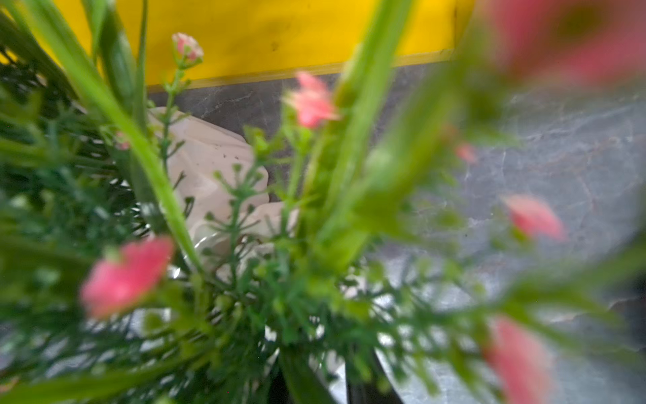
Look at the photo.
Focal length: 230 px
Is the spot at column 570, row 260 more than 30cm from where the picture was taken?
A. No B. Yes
A
